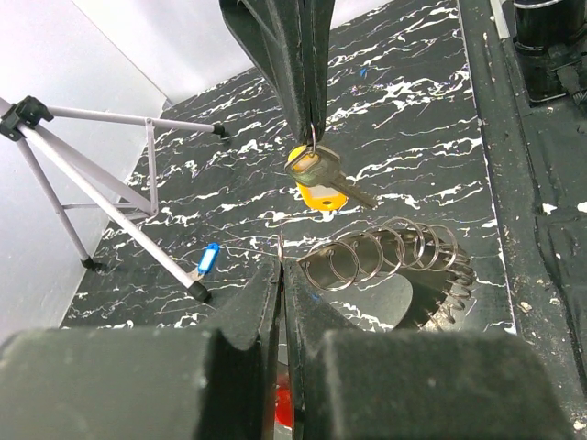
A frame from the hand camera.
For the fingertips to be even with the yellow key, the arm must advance 0.042 metres.
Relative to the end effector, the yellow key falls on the right.
